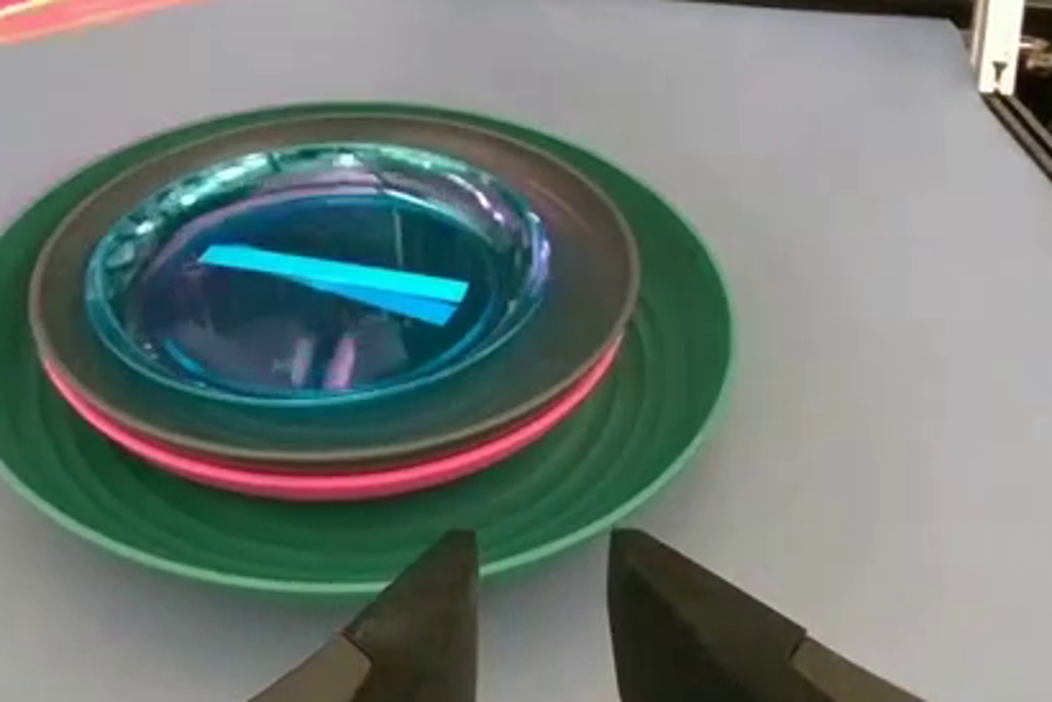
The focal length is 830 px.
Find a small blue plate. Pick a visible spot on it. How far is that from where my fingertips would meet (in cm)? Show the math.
Where the fingertips would meet: pixel (540, 563), depth ≈ 11.0 cm
Small blue plate: pixel (316, 275), depth ≈ 29.2 cm
Ahead = object depth - fingertip depth = 29.2 - 11.0 = 18.2 cm
Right of the fingertips ≈ -6.2 cm
Down from the fingertips ≈ -6.9 cm
Total distance = √(ahead² + right² + down²) = √(18.2² + (-6.2)² + (-6.9)²) = 20.4 cm
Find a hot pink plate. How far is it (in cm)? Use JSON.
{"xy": [318, 482], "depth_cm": 21.8}
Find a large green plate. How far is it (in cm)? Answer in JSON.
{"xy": [628, 436], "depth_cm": 24.8}
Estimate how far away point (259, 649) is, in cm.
21.8
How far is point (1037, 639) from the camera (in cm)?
23.0
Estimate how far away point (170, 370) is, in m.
0.246
